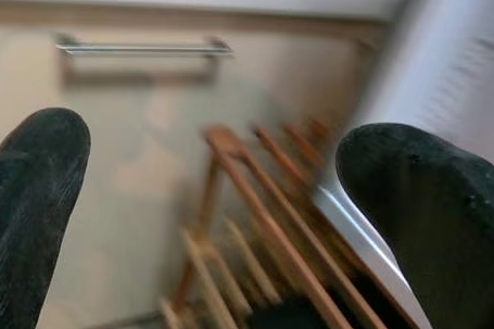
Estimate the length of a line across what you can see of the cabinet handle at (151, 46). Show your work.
Real size ≈ 19.4 cm
Endpoints: (56, 46), (229, 47)
Size in pixels = √((229 - 56)² + (47 - 46)²) = 173 px
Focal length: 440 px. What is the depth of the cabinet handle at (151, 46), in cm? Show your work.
Distance = focal length × real size / size in pixels = 440 × 19.4 / 173 = 49.3 cm
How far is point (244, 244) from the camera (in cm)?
55.7
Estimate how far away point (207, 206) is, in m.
0.557
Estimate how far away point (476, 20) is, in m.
0.328
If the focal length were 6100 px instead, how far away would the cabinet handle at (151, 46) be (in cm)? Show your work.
Distance = focal length × real size / size in pixels = 6100 × 19.4 / 173 = 684.0 cm
